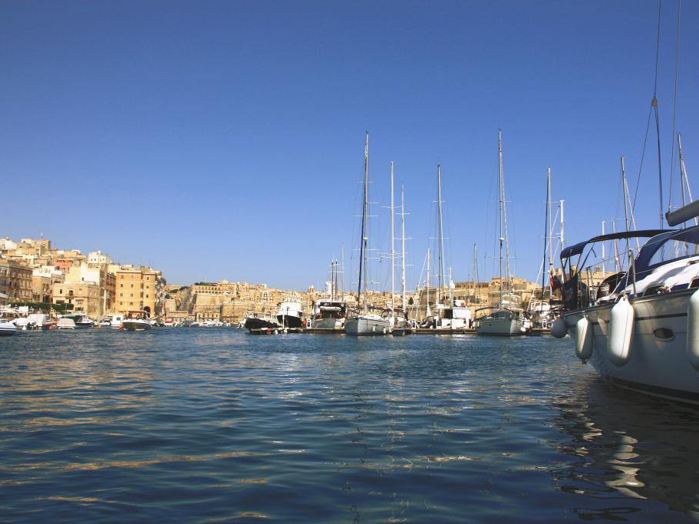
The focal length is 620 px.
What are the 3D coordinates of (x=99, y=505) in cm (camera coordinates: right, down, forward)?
(-233, 227, 582)

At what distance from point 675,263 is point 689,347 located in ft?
15.3

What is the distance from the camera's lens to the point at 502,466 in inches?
293

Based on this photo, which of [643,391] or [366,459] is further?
[643,391]

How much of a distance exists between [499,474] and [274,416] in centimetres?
525

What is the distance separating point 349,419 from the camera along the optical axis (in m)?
10.9

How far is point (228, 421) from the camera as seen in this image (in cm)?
1063

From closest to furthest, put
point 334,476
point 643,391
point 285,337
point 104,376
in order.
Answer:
point 334,476, point 643,391, point 104,376, point 285,337

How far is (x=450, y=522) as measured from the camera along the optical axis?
5404 mm

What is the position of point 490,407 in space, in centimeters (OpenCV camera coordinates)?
(286, 294, 1246)

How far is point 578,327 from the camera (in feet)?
49.9

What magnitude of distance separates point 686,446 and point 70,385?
46.9 feet

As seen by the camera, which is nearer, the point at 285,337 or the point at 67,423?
the point at 67,423

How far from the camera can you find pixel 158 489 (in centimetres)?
632

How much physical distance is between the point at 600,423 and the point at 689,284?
10.4ft

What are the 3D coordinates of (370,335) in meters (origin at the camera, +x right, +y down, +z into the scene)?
(1.95, 6.67, 55.88)

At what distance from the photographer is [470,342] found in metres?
47.7

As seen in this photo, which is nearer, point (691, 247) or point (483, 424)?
point (483, 424)

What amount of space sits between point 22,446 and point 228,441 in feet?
8.98

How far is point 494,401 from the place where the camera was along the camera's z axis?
13293 millimetres

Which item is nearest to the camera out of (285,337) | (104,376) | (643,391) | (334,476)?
(334,476)

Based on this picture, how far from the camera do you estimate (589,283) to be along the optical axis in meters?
17.0

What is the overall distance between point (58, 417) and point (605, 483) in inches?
353
